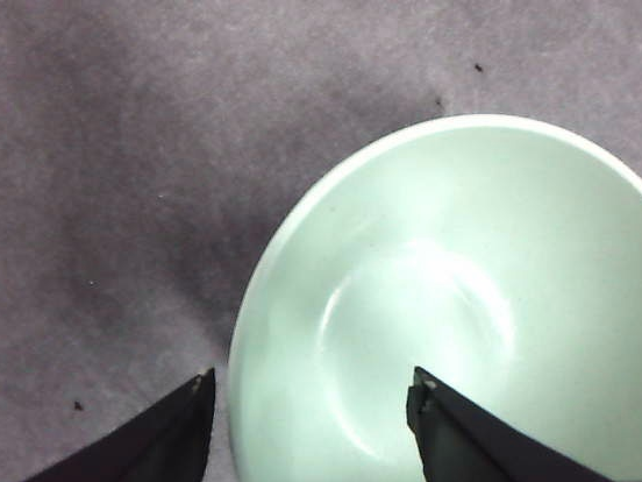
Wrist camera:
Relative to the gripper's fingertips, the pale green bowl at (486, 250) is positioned 0.068 m right, 0.010 m up and 0.084 m forward.
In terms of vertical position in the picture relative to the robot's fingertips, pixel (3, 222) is further up.
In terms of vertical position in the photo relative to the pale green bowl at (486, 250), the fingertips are further down.
